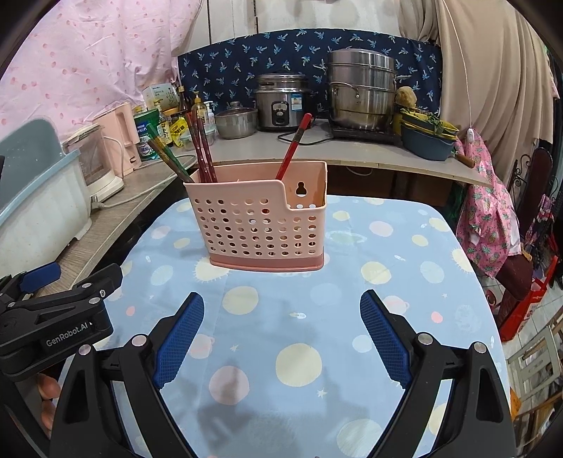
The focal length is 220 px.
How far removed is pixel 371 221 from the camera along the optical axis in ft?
1.337

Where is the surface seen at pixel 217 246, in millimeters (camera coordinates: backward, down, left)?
(-322, 14, 100)

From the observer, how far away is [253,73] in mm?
905

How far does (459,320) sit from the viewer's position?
0.218m

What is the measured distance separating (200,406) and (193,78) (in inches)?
55.27

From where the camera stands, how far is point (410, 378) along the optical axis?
0.179 feet

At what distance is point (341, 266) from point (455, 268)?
0.701 ft

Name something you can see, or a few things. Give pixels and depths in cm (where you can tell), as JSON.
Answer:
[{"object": "dark blue leaf-print cloth", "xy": [239, 70], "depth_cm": 90.0}, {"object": "beige curtain", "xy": [493, 70]}, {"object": "rice cooker", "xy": [282, 102], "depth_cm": 75.8}, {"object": "pink utensil holder", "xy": [262, 226], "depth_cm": 28.2}, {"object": "planet-print worktop", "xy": [352, 303], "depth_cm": 27.3}]

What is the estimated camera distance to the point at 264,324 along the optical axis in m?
0.260

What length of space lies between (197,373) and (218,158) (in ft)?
2.053

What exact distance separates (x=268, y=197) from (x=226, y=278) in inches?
5.80

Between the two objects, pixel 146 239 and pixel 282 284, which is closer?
pixel 282 284

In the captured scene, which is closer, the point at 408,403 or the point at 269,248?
the point at 408,403

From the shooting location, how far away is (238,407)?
178mm

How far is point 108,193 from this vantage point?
447mm

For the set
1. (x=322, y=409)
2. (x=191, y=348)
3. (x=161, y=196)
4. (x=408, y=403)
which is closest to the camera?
(x=408, y=403)

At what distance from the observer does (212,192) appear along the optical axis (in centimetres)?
25.9

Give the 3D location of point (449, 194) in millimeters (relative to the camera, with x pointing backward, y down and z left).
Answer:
(-695, -173, -684)
